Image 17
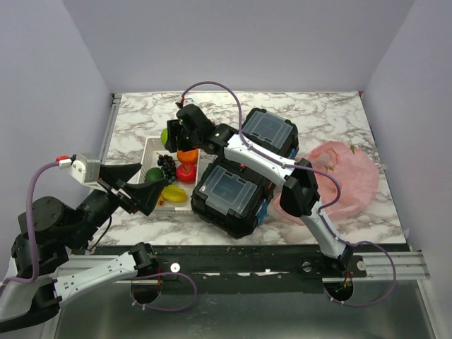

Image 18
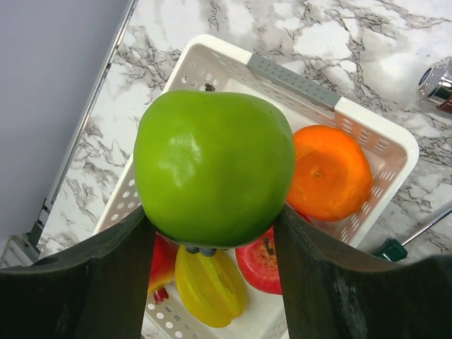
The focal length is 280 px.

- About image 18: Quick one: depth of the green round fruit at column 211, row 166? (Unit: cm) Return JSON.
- {"answer_cm": 9.6}
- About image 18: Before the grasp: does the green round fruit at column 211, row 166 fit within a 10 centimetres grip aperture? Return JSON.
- {"answer": true}
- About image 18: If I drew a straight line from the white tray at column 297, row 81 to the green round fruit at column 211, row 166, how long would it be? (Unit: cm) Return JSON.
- {"answer_cm": 14.5}
